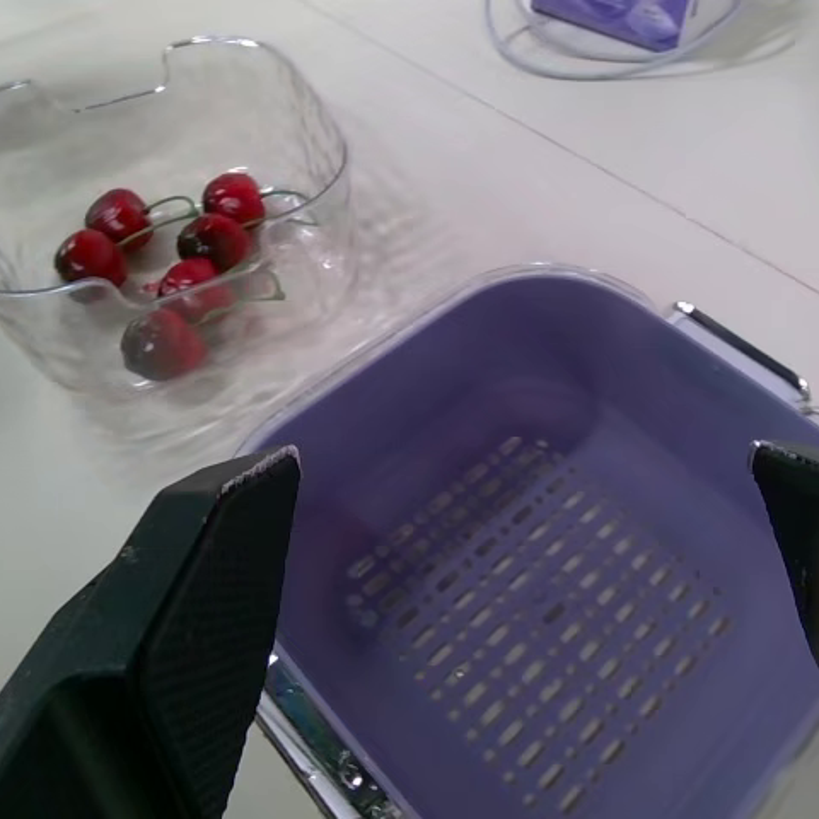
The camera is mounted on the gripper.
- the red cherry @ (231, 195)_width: 2.8 centimeters
